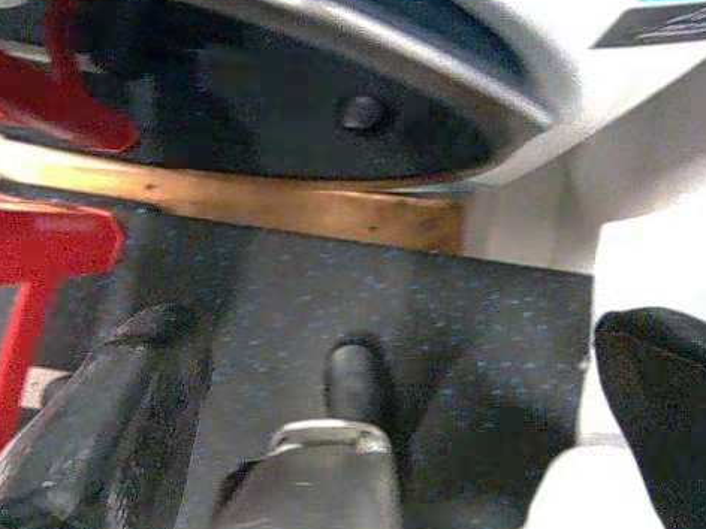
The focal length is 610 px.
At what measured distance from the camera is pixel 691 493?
83mm

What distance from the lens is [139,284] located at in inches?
25.90

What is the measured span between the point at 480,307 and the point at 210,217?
1.049 ft

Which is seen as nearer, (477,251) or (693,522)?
(693,522)

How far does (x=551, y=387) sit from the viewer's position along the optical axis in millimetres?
618

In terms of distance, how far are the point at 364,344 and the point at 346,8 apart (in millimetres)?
499

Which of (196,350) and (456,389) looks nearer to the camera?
(196,350)

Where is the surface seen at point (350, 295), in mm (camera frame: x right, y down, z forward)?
(-3, 31, 625)

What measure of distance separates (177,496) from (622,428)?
6.9 cm

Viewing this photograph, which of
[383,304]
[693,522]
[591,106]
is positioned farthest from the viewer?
[383,304]

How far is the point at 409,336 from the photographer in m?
0.623

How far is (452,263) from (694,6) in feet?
1.444

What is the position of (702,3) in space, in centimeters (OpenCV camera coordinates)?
(10.2, -7.6, 18.3)

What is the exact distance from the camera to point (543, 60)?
0.215 m

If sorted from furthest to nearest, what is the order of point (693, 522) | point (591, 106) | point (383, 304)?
point (383, 304)
point (591, 106)
point (693, 522)

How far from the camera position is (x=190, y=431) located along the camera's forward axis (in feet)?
0.277

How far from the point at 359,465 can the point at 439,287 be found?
1.198 feet

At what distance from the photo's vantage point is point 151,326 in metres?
0.080

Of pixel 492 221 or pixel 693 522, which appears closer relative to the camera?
pixel 693 522

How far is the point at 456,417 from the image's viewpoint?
623 mm

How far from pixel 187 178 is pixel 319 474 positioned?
0.521m

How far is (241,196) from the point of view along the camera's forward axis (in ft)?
2.230

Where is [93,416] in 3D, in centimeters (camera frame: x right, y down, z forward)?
(-2.8, 1.6, 6.3)
